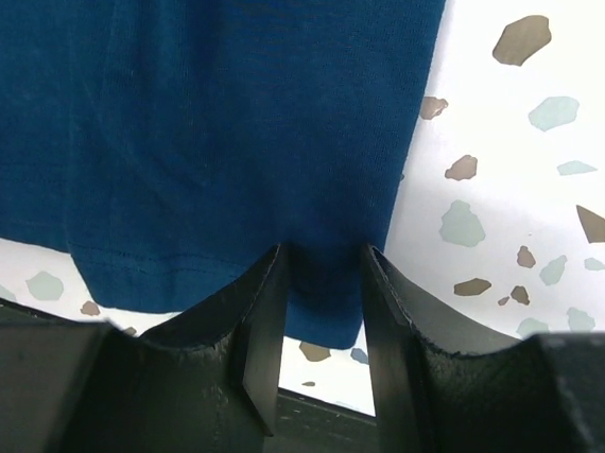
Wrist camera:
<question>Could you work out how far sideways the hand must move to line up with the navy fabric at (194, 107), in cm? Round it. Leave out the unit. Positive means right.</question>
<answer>-4</answer>
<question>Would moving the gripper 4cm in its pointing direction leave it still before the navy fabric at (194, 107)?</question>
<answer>No</answer>
